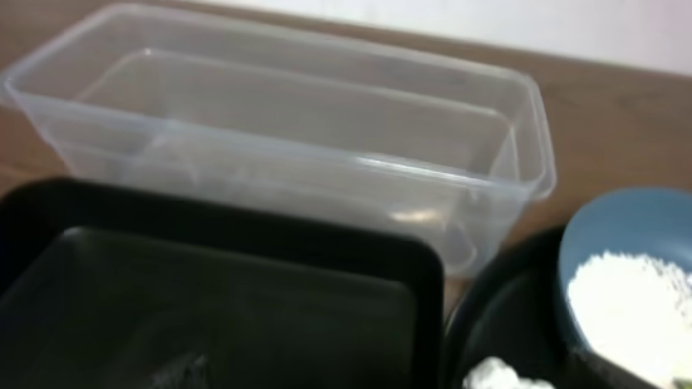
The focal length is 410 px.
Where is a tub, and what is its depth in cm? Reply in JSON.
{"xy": [298, 113], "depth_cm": 35.4}
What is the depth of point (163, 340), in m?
0.239
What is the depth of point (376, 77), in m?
0.315
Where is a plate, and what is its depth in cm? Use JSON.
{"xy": [663, 232], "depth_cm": 31.0}
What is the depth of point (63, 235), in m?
0.278
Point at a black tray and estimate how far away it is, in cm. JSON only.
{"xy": [210, 313], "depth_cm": 25.4}
